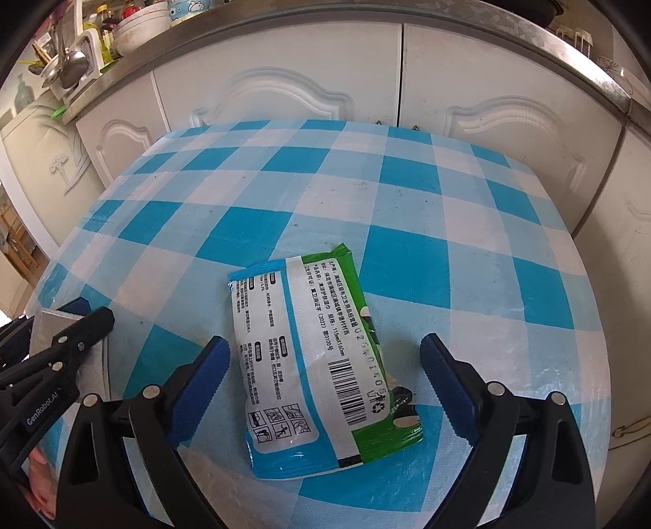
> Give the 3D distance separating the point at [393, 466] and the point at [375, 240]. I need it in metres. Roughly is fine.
About 0.13 m, straight-line.
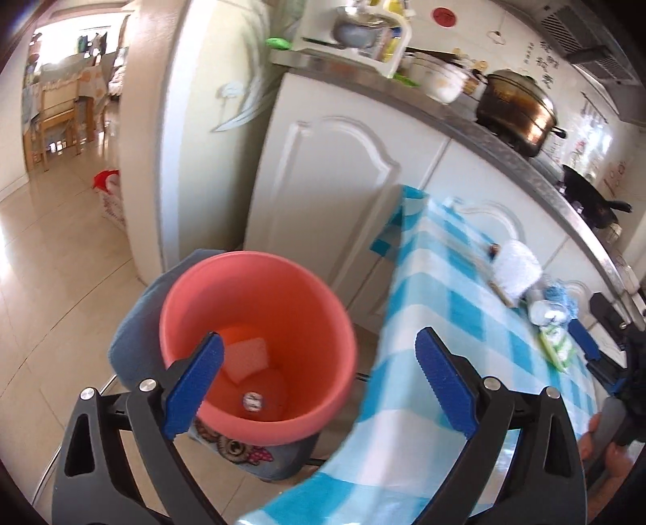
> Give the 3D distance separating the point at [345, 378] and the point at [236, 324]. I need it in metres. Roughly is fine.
About 0.23 m, straight-line.
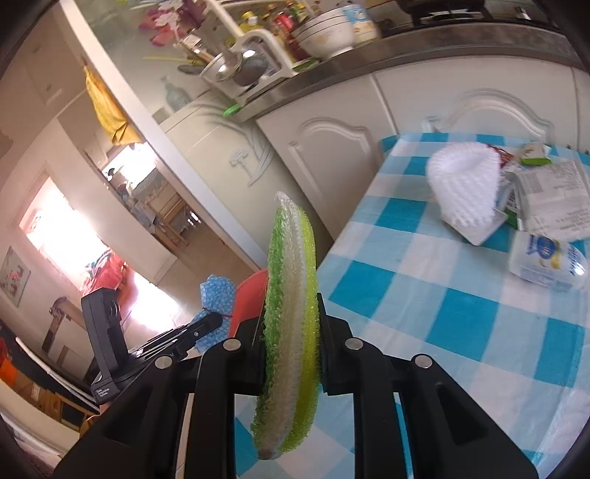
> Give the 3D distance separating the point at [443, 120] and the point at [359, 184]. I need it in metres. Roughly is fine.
About 0.31 m, straight-line.
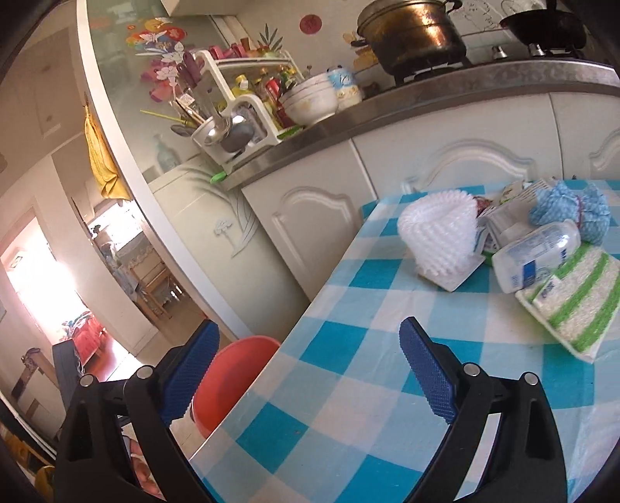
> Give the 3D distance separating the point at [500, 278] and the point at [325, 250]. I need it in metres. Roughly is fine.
About 0.54 m, straight-line.
